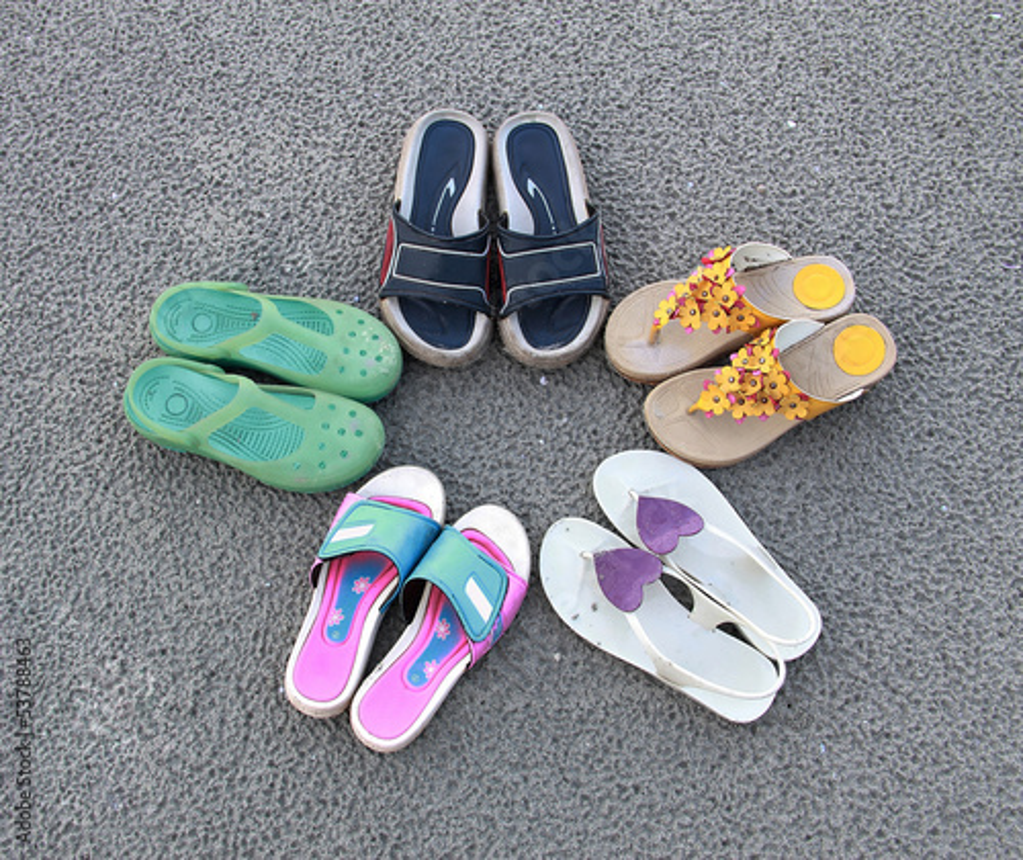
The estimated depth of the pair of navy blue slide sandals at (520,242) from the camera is 1026 mm.
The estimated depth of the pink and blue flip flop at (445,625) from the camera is 988 mm.
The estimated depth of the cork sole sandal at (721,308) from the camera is 998 mm.
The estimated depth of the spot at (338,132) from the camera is 1133 mm.
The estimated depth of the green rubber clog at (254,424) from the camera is 1002 mm.
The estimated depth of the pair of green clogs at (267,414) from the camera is 1003 mm.
